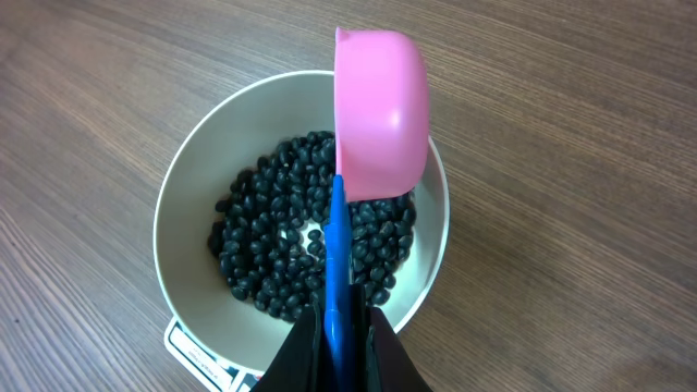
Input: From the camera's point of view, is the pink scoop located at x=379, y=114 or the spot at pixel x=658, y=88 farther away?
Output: The spot at pixel x=658, y=88.
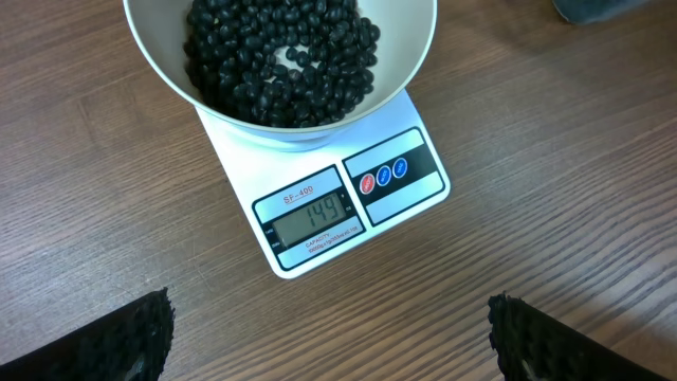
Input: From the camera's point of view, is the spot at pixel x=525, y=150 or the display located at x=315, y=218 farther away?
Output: The spot at pixel x=525, y=150.
